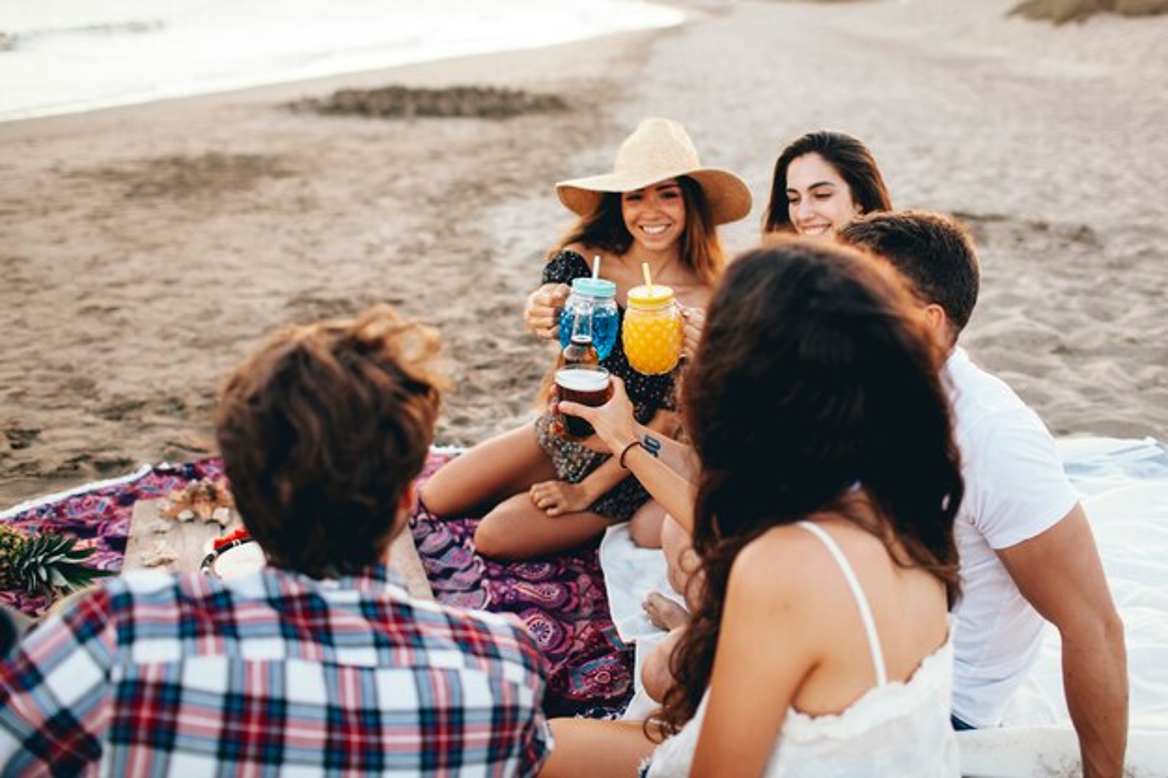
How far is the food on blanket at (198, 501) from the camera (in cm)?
369.1
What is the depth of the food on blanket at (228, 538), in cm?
320.9
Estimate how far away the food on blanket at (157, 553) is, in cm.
339.5
